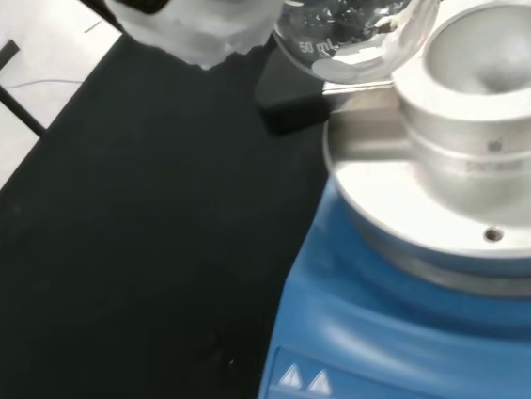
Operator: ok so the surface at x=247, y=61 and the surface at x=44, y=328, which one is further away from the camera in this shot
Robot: The surface at x=247, y=61
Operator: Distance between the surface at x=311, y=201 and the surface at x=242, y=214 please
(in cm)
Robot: 4.6 centimeters
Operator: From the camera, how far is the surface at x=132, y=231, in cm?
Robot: 38.9 centimeters
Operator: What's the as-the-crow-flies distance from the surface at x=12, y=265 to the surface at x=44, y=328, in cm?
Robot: 7.1 centimeters
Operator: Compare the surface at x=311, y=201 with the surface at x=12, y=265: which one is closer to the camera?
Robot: The surface at x=311, y=201
